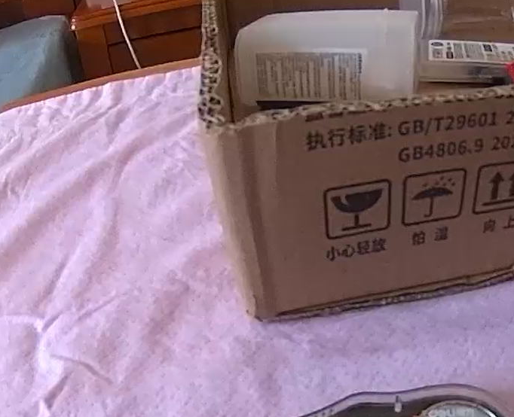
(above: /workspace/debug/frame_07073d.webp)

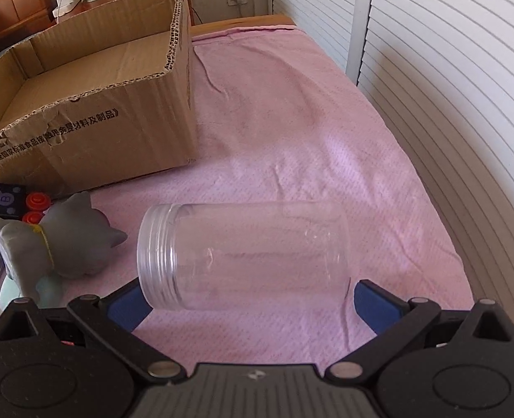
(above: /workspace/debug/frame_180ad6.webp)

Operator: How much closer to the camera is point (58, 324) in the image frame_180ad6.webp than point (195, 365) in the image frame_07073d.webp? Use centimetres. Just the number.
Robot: 11
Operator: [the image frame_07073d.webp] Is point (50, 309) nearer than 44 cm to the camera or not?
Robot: yes
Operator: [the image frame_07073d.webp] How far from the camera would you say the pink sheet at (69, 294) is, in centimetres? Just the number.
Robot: 22
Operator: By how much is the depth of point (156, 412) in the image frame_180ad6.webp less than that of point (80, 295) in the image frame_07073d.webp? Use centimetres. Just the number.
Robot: 17
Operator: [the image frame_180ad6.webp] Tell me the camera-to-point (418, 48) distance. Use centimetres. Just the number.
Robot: 37
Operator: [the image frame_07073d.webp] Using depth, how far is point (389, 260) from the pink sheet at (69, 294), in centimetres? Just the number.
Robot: 13
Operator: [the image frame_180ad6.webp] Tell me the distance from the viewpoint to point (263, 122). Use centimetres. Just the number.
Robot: 23
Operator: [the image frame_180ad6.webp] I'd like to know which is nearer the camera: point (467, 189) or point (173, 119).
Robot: point (173, 119)
